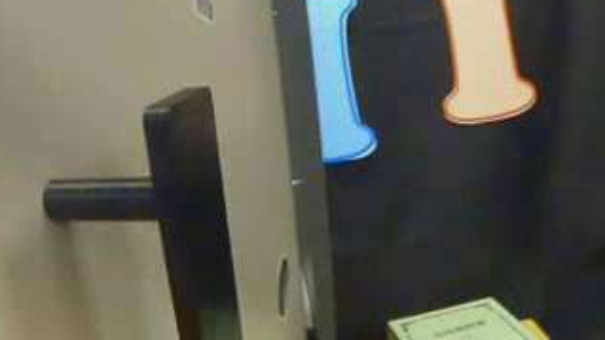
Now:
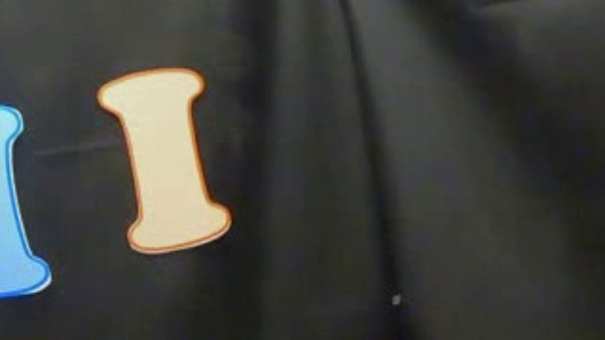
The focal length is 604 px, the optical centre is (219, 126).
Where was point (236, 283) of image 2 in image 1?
[533, 157]
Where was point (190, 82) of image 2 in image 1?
out of view
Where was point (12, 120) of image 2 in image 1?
out of view
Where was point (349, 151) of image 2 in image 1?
out of view
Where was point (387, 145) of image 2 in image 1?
out of view
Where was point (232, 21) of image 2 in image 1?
out of view
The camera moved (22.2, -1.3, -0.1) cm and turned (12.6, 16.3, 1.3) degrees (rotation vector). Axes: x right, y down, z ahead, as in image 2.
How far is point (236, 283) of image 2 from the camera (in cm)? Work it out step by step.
Match in image 1: (533, 157)
Lens distortion: too large to triangulate
Depth by eye ≈ 97.1 cm
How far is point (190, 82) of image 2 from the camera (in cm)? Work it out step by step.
Match in image 1: out of view, so can't triangulate
Depth by eye ≈ 98.0 cm
